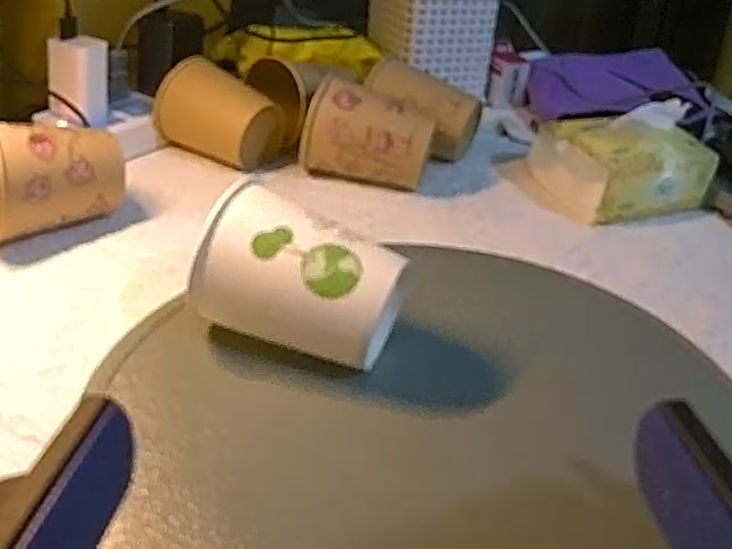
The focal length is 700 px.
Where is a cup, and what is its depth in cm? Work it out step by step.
Position in the image: (278, 275)
Opposite edges: (201, 241), (398, 309)
Apparent span = √((398 - 201)² + (309 - 241)²) = 208 px
Actual span ≈ 8.7 cm
Distance = focal length × actual span / apparent span = 700 × 8.7 / 208 = 29.3 cm
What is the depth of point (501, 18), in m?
0.693
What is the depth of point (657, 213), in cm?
49.4
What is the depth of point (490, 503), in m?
0.249
